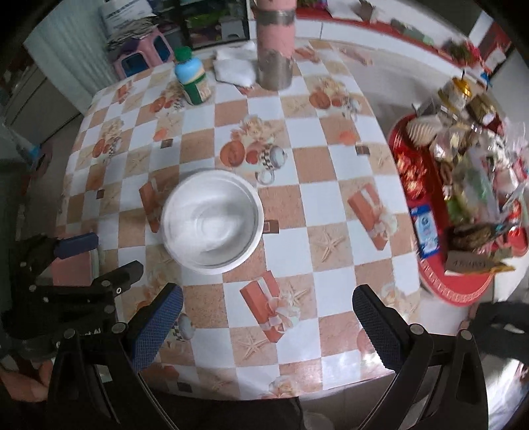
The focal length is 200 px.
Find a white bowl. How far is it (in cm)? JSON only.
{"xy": [212, 215], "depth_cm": 28.3}
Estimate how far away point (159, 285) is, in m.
0.266
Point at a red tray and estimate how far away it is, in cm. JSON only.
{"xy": [432, 268], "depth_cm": 43.6}
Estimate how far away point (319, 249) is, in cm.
27.3
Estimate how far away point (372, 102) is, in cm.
96.8
